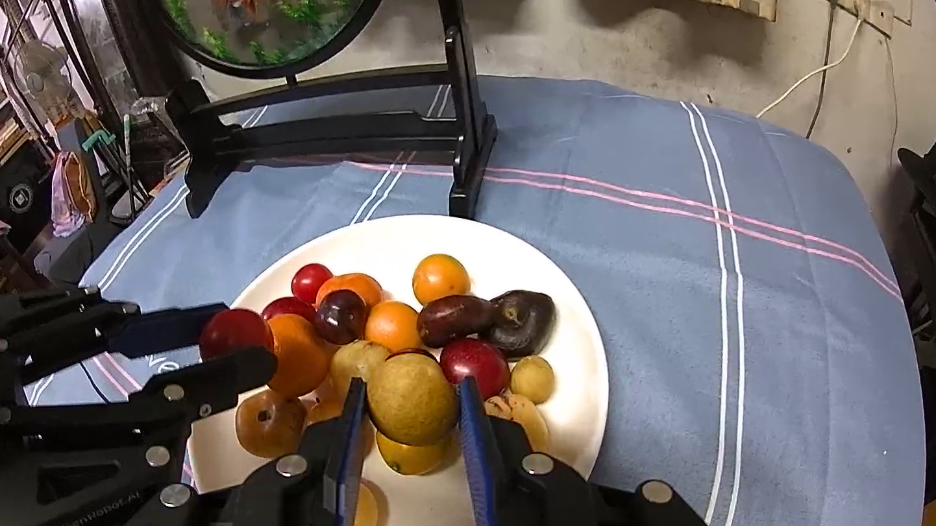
Prompt: How far from the camera would you say the small orange fruit at (304,358) is? Use cm. Format: JSON
Response: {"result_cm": 20.2}

Prompt: What would you say the width of the yellow-brown round fruit at (412,402) is? Use cm. Format: JSON
Response: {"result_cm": 2.4}

Prompt: How far apart are the yellow-brown round fruit at (412,402) and the small orange fruit at (304,358) in real space, point to point? Use cm. Format: JSON
Response: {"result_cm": 11.6}

